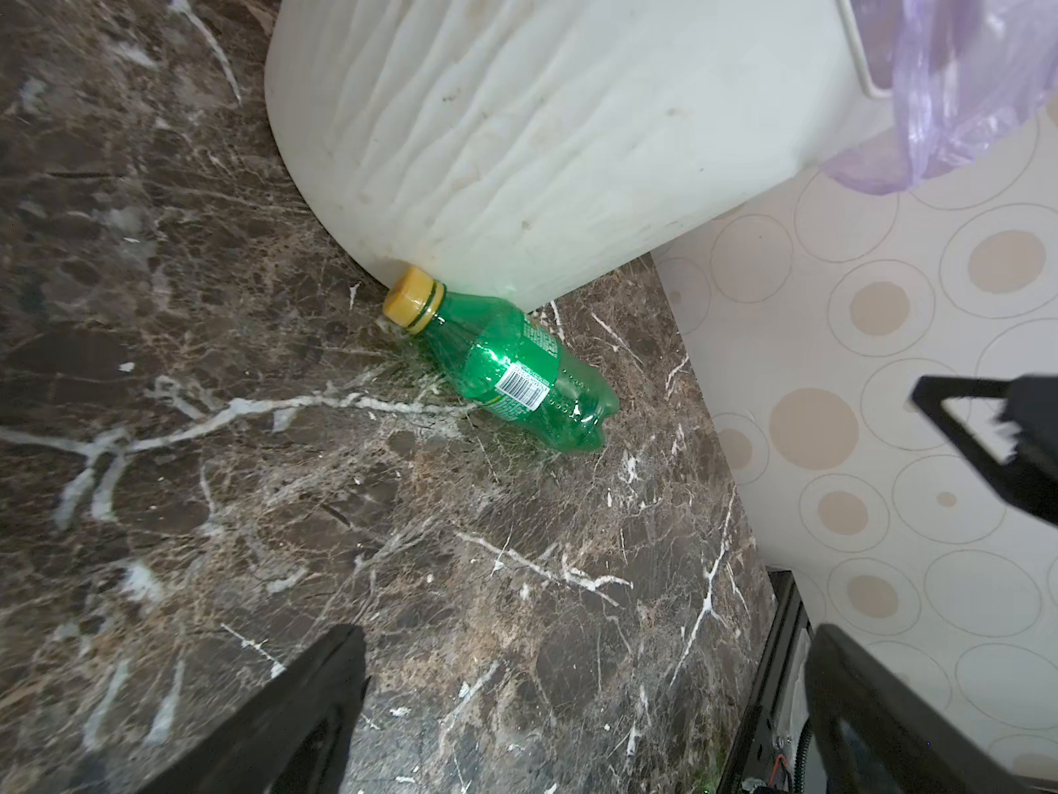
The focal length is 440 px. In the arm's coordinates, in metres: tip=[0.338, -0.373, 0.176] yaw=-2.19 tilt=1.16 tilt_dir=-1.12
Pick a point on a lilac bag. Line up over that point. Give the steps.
Lilac bag: at (975, 61)
Spot straight below the gripper: (297, 647)
Gap right in the image: about 0.056 m
Gap up in the image: about 0.147 m
Image right, in the arm's axes = (cos(yaw), sin(yaw)) = (cos(-2.19), sin(-2.19)) = (-0.580, -0.814)
Image up, in the arm's axes = (-sin(yaw), cos(yaw)) = (0.814, -0.580)
Move = gap right * image right + gap up * image up = 0.056 * (-0.580, -0.814) + 0.147 * (0.814, -0.580) = (0.087, -0.131) m
New position = tip + move = (0.338, -0.373) + (0.087, -0.131) = (0.425, -0.504) m
Length of the move = sqrt(0.087^2 + (-0.131)^2) = 0.157 m
Lined up before moving (within 0.02 m)? 0.157 >= 0.02, so no
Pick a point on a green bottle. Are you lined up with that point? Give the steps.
Green bottle: at (508, 365)
Spot straight below the gripper: (297, 647)
Gap right in the image: about 0.055 m
Gap up in the image: about 0.131 m
Image right, in the arm's axes = (cos(yaw), sin(yaw)) = (cos(-2.19), sin(-2.19)) = (-0.580, -0.814)
Image up, in the arm's axes = (-sin(yaw), cos(yaw)) = (0.814, -0.580)
Move = gap right * image right + gap up * image up = 0.055 * (-0.580, -0.814) + 0.131 * (0.814, -0.580) = (0.075, -0.121) m
New position = tip + move = (0.338, -0.373) + (0.075, -0.121) = (0.413, -0.494) m
Length of the move = sqrt(0.075^2 + (-0.121)^2) = 0.142 m
Lined up (within 0.02 m)? 0.142 >= 0.02, so no
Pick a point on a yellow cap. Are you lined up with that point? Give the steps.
Yellow cap: at (411, 304)
Spot straight below the gripper: (297, 647)
Gap right in the image: about 0.000 m
Gap up in the image: about 0.148 m
Image right, in the arm's axes = (cos(yaw), sin(yaw)) = (cos(-2.19), sin(-2.19)) = (-0.580, -0.814)
Image up, in the arm's axes = (-sin(yaw), cos(yaw)) = (0.814, -0.580)
Move = gap right * image right + gap up * image up = 0.000 * (-0.580, -0.814) + 0.148 * (0.814, -0.580) = (0.120, -0.086) m
New position = tip + move = (0.338, -0.373) + (0.120, -0.086) = (0.458, -0.459) m
Length of the move = sqrt(0.120^2 + (-0.086)^2) = 0.148 m
Lined up (within 0.02 m)? 0.148 >= 0.02, so no
